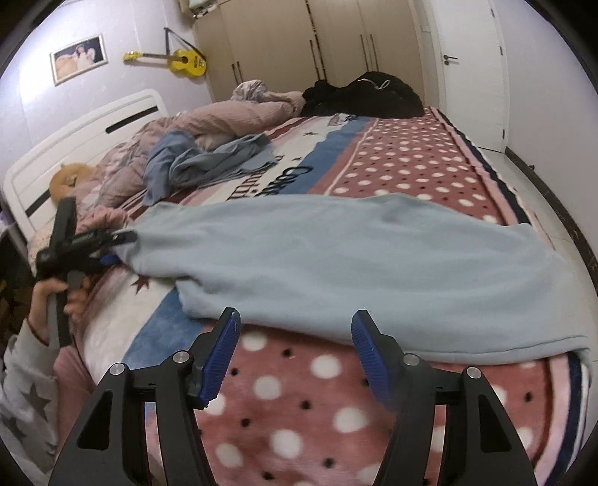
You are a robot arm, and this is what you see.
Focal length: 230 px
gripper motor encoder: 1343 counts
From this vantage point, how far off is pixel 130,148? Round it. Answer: 80 cm
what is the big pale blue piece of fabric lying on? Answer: the bed with the patterned cover
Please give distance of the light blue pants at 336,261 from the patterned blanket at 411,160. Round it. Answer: 30 cm
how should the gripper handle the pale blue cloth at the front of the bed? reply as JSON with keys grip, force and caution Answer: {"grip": "pinch a single edge or corner", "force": "gentle", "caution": "avoid grabbing the bed cover underneath"}
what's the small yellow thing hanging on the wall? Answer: It's a small yellow guitar-shaped instrument, like a toy guitar or ukulele.
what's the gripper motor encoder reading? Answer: 1343 counts
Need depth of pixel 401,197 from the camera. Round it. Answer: 22 cm
